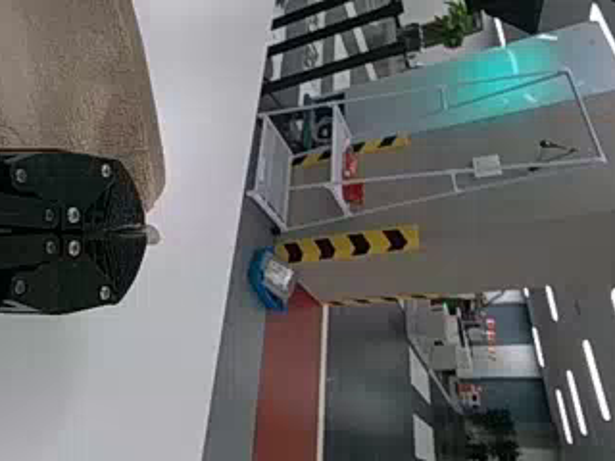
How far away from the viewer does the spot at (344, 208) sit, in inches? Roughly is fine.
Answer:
84
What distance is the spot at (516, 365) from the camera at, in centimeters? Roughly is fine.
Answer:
1258
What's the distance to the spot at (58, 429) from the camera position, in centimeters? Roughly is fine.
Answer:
23
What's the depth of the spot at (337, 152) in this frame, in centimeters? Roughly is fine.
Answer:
213
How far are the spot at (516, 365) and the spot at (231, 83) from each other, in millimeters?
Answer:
14235
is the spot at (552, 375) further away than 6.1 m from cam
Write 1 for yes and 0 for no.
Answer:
1
